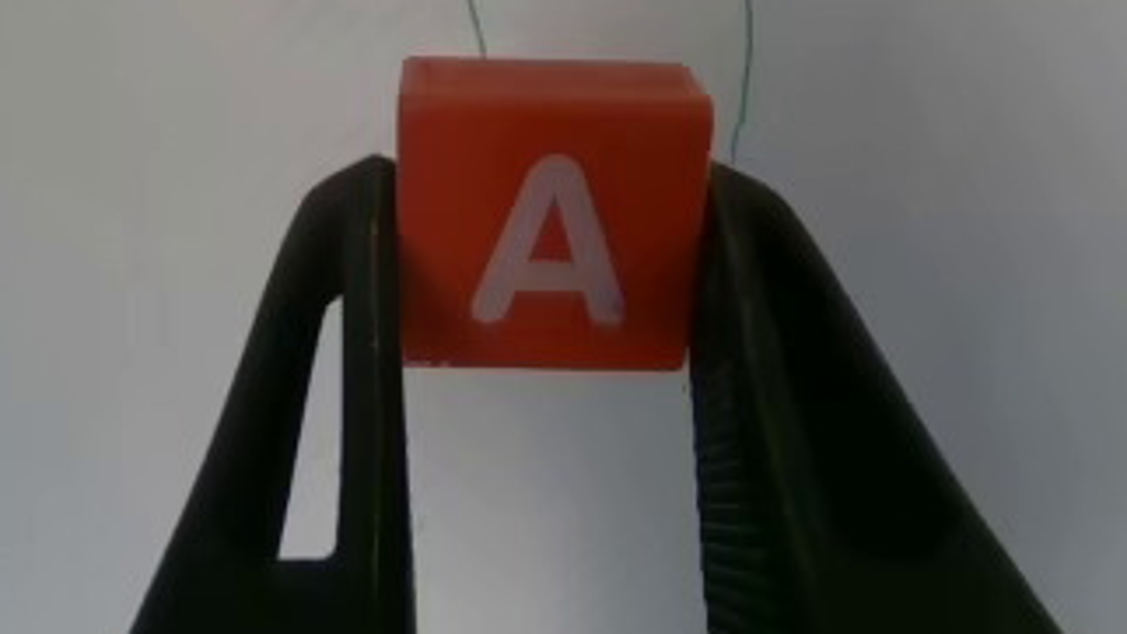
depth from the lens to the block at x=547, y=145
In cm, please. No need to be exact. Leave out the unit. 11
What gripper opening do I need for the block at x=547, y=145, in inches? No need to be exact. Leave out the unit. 1
